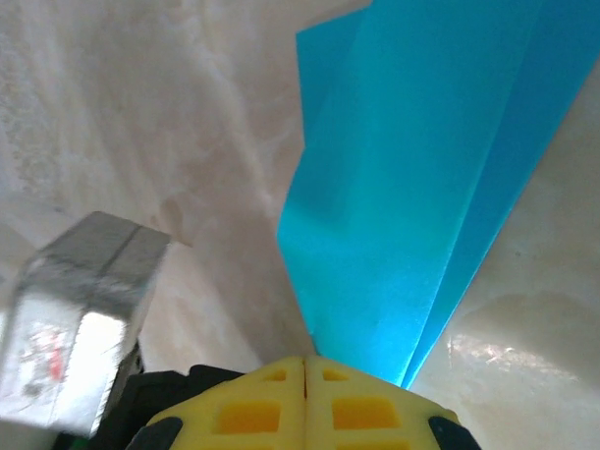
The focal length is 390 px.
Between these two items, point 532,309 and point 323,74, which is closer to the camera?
point 532,309

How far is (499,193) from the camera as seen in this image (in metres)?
0.089

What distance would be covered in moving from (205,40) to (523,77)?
121mm

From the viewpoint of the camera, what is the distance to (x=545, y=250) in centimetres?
8.6

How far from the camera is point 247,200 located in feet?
0.520

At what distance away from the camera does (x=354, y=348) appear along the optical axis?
12.8 centimetres

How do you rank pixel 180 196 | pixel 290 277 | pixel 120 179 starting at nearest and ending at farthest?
pixel 290 277 → pixel 180 196 → pixel 120 179

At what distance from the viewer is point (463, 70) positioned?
0.286ft

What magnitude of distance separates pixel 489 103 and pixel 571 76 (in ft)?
0.050

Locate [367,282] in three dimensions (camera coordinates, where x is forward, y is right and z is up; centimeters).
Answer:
(11.9, 2.1, -1.8)

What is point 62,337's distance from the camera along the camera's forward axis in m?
0.089

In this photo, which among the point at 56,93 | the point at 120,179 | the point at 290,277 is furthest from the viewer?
the point at 56,93

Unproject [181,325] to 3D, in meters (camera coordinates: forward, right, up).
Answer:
(0.232, -0.072, -0.061)

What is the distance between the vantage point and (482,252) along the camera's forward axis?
95 mm

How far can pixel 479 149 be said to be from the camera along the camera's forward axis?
89 millimetres

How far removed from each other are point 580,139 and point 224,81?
121 millimetres

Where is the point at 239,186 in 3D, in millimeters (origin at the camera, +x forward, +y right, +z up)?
(161, -25, 16)

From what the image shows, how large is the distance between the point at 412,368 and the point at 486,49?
8.8cm

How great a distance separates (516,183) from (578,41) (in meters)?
0.029

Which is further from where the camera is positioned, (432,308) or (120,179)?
(120,179)

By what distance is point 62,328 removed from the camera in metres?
0.088

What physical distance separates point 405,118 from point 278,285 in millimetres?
85
